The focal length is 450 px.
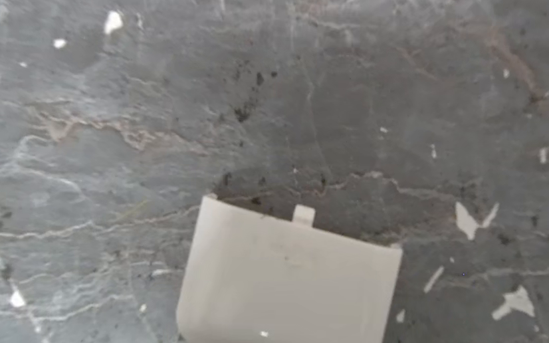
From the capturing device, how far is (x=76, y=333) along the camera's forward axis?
13.3 cm

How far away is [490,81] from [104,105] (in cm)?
10.8

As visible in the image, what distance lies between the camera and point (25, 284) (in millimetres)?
135

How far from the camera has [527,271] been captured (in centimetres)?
11.7

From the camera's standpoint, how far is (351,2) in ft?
0.40

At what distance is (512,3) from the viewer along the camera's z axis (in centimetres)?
11.6

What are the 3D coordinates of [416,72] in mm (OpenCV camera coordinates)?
(39, -26, 119)

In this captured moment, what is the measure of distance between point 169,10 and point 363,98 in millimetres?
59

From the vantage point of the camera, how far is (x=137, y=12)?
12.9cm

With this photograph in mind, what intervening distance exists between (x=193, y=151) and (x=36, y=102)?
0.05 metres

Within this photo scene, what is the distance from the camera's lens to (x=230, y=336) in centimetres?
12.0

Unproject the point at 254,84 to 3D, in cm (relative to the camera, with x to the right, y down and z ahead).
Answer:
(-0.5, -2.3, 12.5)

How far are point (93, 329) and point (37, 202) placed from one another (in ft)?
0.12

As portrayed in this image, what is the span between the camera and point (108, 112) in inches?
5.14

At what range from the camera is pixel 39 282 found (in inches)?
5.27

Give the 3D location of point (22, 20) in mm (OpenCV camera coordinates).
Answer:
(-72, -41, 133)

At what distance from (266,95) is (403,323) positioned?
2.75 inches
